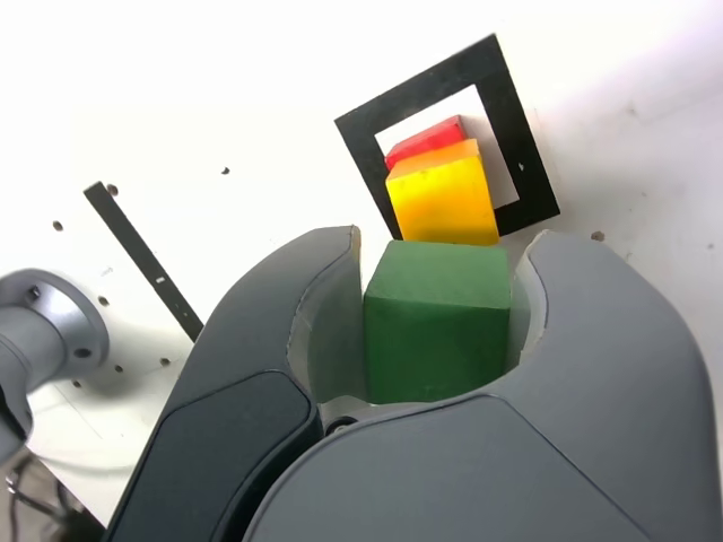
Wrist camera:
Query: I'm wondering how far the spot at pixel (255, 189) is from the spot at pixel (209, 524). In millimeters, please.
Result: Straight line: 253 millimeters.
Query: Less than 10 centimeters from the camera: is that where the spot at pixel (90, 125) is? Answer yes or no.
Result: No.
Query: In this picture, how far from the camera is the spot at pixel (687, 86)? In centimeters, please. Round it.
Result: Somewhere near 22 centimeters.
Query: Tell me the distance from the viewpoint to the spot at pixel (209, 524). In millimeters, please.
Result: Estimated at 55 millimeters.
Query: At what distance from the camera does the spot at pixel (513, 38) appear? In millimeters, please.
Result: Around 224 millimeters.
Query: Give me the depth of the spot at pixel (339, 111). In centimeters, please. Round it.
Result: It's about 26 centimeters away.
